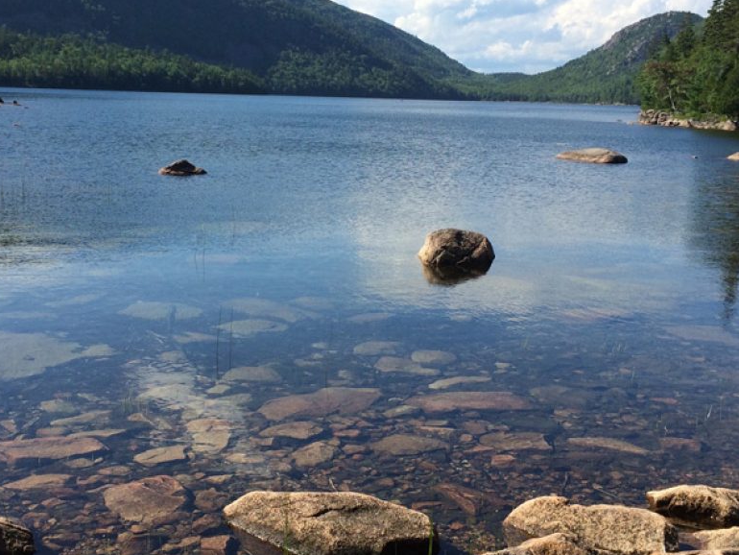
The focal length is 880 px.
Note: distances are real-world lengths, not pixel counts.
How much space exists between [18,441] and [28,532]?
2.63m

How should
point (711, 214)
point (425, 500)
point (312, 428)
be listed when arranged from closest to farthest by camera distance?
1. point (425, 500)
2. point (312, 428)
3. point (711, 214)

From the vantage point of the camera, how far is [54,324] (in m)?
15.4

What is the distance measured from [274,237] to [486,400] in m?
14.5

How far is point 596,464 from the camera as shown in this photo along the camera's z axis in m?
10.6

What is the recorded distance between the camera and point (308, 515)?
8196 millimetres

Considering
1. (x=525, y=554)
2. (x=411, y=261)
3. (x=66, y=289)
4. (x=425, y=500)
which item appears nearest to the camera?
(x=525, y=554)

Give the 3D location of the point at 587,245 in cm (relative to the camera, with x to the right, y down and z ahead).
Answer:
(679, -100, 2791)

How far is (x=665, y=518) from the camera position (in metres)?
9.03

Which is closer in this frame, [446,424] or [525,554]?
[525,554]

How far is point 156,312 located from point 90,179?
87.7 feet

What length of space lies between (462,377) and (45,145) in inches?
2069

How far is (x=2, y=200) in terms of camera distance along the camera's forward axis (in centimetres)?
3260

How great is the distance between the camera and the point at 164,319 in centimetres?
1606

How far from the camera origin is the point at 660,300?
2011 centimetres

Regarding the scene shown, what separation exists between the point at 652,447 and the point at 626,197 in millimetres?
33408

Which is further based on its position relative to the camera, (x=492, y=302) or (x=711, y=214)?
(x=711, y=214)

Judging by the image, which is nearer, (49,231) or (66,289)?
(66,289)

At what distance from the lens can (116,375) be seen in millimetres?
12742

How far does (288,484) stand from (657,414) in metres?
5.64

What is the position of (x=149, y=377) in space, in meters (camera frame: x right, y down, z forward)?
(-3.23, 1.47, 12.74)

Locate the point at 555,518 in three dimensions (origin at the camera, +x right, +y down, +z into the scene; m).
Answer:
(1.77, 2.30, 8.51)

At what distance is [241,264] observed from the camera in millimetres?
21670
